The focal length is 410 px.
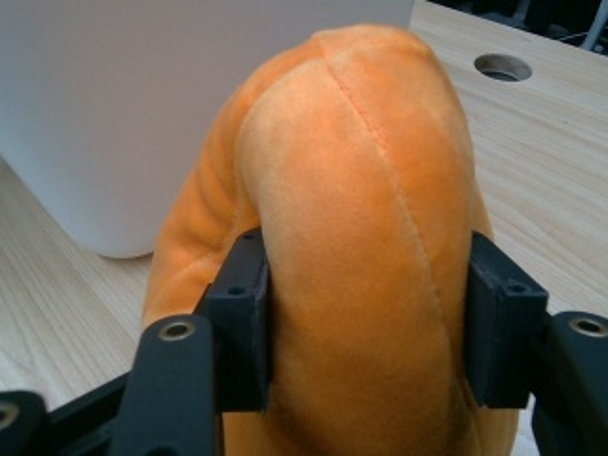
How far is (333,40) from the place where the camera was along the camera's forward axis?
0.273 feet

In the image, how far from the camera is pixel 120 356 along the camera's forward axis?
18.7 cm

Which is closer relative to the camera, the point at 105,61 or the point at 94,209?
the point at 105,61

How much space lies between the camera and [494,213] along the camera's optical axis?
236mm

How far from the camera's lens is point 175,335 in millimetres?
67

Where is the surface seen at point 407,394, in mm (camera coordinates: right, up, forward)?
(19, -30, 75)

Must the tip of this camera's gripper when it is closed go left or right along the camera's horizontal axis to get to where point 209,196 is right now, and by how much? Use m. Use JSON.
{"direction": "left", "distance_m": 0.038}

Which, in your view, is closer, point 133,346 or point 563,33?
point 133,346

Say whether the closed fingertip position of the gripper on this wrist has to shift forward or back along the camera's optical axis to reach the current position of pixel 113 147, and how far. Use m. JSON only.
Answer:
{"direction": "forward", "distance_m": 0.051}

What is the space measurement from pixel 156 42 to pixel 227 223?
0.078 metres

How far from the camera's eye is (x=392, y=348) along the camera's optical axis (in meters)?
0.073

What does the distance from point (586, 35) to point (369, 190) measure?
202.4 cm

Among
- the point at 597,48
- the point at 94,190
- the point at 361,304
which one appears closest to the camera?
the point at 361,304

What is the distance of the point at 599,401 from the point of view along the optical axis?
0.165 feet

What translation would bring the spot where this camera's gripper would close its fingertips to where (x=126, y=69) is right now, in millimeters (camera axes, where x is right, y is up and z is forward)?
(-75, 61, 32)

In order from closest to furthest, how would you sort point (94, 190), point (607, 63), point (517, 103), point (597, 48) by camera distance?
point (94, 190) < point (517, 103) < point (607, 63) < point (597, 48)

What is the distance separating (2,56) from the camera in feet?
0.424

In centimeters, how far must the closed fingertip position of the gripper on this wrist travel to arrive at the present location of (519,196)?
17.9

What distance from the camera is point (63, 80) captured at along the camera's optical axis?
13.8 centimetres

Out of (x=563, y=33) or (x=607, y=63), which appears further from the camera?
(x=563, y=33)

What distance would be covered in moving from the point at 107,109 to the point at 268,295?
111 millimetres

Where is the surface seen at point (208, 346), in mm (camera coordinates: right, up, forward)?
(-14, -18, 62)

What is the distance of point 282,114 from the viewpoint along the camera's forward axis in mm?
79

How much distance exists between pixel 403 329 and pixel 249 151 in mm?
45

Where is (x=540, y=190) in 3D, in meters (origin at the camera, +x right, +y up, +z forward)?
(0.147, 0.023, 0.248)

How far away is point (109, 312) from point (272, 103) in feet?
0.533
